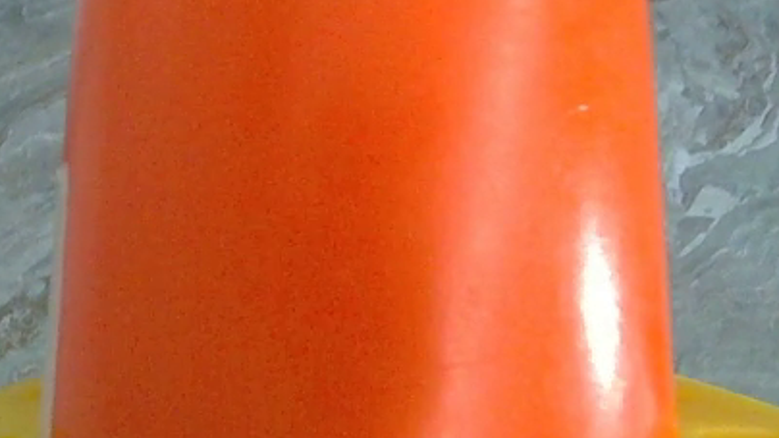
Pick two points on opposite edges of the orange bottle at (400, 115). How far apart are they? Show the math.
Real size ≈ 4.8 cm
Edges: (70, 115), (654, 115)
Size in the image = 654 − 70 = 584 px
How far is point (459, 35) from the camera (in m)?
0.053
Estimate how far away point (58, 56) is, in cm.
49.5
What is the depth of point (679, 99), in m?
0.493
